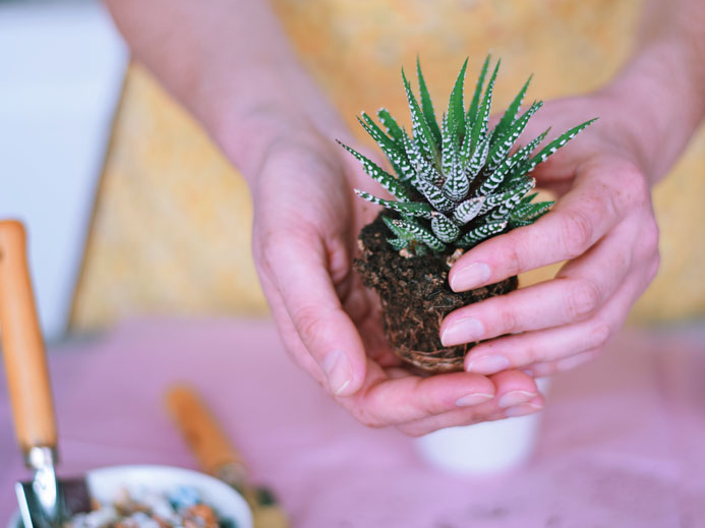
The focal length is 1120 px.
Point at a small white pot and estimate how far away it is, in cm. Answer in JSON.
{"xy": [483, 444], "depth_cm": 56.2}
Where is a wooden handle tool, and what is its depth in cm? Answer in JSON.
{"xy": [200, 430], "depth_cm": 59.2}
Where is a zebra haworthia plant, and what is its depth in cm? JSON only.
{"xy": [456, 168], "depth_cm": 45.1}
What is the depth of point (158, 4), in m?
0.63
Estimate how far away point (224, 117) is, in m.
0.59
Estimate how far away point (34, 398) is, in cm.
48.7
